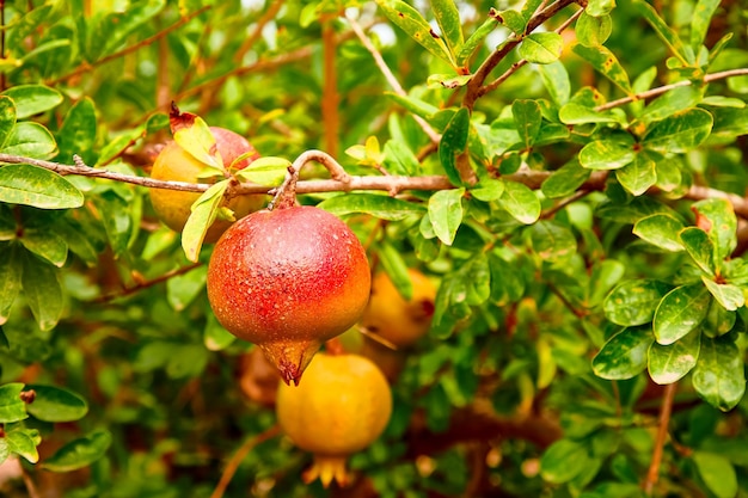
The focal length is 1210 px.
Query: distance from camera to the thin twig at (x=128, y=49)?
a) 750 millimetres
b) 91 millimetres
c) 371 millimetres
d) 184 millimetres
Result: a
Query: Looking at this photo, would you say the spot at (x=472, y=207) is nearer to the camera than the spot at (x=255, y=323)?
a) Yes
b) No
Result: b
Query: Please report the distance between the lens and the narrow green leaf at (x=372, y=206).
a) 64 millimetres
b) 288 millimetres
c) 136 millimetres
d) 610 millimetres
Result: d
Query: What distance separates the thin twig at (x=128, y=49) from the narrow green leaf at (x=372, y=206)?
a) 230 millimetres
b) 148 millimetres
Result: a
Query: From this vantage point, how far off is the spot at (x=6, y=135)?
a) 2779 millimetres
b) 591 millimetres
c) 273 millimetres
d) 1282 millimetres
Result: b
